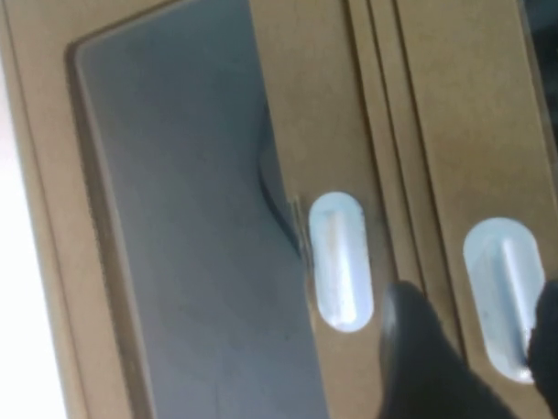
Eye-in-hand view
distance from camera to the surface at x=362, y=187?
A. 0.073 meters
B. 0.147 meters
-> B.
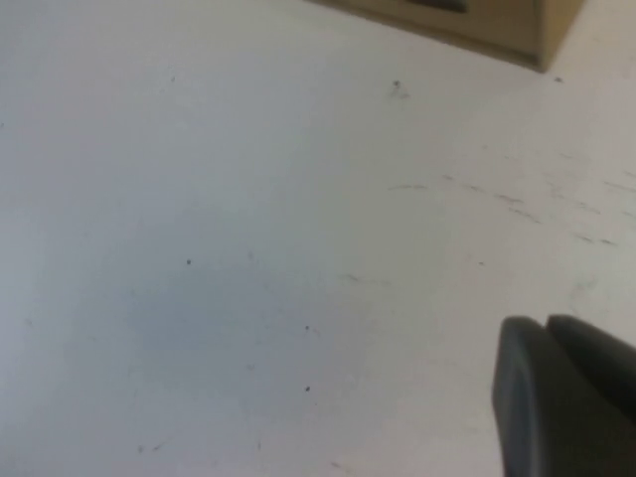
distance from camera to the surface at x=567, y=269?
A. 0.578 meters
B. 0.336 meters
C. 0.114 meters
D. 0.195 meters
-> B.
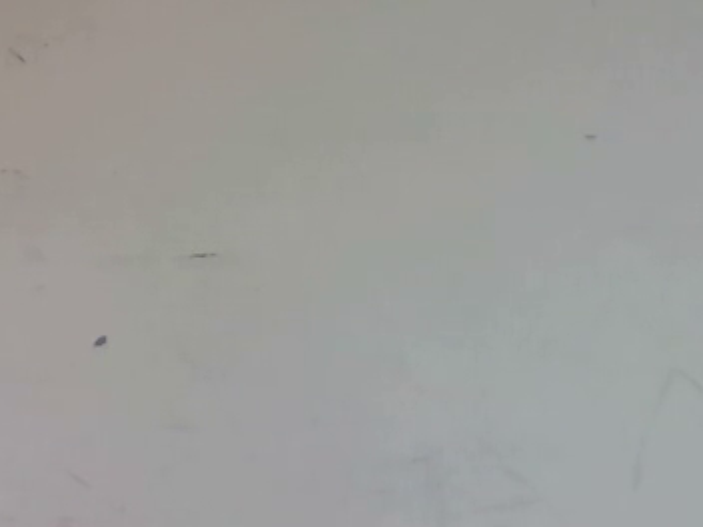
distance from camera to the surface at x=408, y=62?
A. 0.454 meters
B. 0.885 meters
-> A.
